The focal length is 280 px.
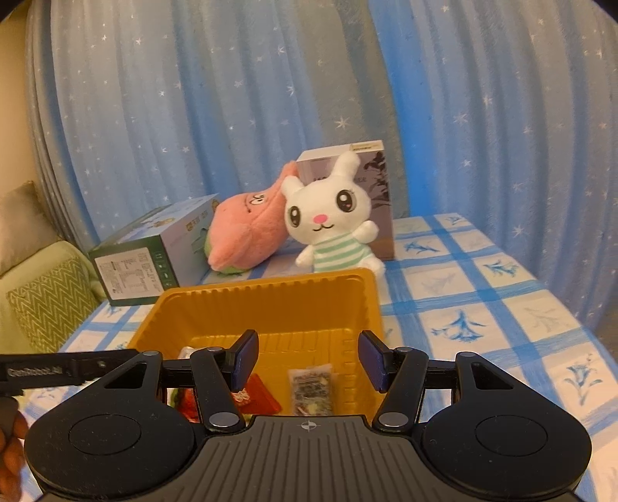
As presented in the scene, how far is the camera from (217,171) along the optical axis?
2.530ft

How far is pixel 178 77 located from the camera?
62.4 cm

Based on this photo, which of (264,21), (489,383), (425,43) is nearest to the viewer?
(489,383)

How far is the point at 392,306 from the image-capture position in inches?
14.20

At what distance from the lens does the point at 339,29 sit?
42.9 cm

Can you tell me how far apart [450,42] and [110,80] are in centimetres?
105.4

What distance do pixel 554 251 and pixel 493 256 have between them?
0.987 ft

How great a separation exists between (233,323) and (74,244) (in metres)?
1.350

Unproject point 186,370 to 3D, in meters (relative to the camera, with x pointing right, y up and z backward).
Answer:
(-0.040, -0.034, -0.084)

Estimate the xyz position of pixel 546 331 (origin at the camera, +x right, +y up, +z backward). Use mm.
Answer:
(280, -75, -247)

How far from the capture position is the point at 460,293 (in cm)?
35.1

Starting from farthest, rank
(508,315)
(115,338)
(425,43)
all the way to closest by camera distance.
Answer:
(425,43), (115,338), (508,315)

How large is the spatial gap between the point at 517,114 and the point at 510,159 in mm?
108

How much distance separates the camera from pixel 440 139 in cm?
55.2

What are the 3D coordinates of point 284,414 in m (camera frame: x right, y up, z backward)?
(-0.022, -0.140, -0.250)

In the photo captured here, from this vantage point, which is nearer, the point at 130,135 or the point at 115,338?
the point at 115,338

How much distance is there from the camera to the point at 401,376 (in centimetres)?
7.7

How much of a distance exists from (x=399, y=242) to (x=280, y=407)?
0.373 meters

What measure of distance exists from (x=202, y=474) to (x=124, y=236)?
0.542 m

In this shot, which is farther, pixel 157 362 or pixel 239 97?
pixel 239 97

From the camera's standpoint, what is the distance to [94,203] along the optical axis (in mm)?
999

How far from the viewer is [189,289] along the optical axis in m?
0.352

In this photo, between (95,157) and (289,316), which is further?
(95,157)
